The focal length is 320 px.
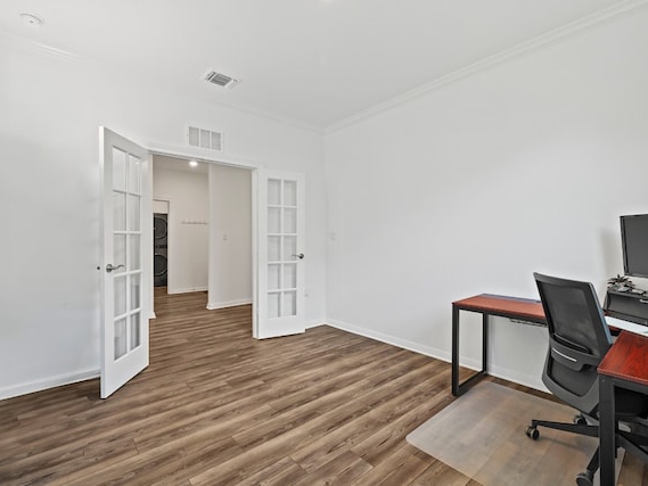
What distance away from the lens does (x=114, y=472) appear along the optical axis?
1646 mm

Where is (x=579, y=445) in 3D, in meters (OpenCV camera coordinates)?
(1.50, 1.20, 1.94)

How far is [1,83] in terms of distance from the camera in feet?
7.84

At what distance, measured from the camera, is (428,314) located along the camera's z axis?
3.36m

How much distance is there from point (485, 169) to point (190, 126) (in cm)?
299

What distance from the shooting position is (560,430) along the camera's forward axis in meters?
2.02

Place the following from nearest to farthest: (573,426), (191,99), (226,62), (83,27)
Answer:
(573,426)
(83,27)
(226,62)
(191,99)

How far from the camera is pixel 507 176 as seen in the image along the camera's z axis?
281cm

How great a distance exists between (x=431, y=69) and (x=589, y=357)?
2625 mm

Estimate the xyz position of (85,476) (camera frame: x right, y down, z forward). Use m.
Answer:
(-1.23, 1.21, 1.62)

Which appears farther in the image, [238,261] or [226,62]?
[238,261]

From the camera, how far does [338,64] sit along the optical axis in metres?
2.90

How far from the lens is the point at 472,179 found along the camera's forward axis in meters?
3.04

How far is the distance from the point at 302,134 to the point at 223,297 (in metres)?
3.21

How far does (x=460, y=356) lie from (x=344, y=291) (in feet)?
5.45

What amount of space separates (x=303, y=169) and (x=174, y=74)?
75.3 inches

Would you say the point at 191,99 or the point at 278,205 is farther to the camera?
the point at 278,205

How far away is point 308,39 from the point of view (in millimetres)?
2520

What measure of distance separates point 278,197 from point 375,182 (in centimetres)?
124

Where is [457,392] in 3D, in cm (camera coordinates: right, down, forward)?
(103, 116, 252)

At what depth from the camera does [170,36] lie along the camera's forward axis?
2455mm

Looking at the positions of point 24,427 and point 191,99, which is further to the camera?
point 191,99

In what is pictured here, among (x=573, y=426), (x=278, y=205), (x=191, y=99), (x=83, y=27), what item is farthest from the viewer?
(x=278, y=205)
